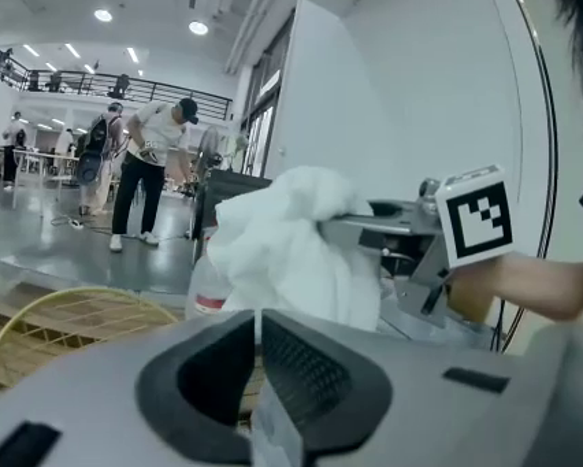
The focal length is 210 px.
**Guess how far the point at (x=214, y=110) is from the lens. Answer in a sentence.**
That's 5.61 m.

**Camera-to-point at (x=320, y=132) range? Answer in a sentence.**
It's roughly 1.53 m from the lens.

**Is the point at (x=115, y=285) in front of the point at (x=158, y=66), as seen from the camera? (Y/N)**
Y.

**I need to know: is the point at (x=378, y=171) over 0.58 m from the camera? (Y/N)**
Y.

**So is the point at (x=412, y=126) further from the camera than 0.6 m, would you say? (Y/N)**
Y.

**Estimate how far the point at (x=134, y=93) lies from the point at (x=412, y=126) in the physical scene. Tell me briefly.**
Straight line: 7.43 m.

